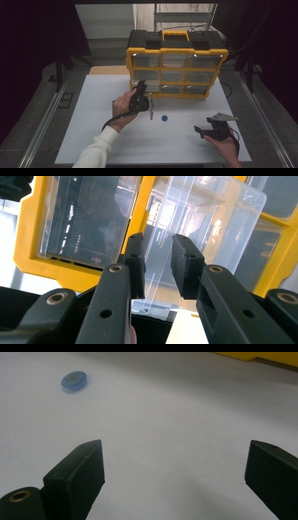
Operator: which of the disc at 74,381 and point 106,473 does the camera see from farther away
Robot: My answer is the disc at 74,381.
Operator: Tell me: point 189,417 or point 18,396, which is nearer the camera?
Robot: Point 189,417, I think.
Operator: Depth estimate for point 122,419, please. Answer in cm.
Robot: Approximately 18.2 cm.
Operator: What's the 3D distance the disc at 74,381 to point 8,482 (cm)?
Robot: Best guess: 12.0 cm.
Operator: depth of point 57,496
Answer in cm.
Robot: 6.3 cm.
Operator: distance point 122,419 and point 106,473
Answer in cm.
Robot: It comes to 5.7 cm.
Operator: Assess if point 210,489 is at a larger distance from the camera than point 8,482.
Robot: no
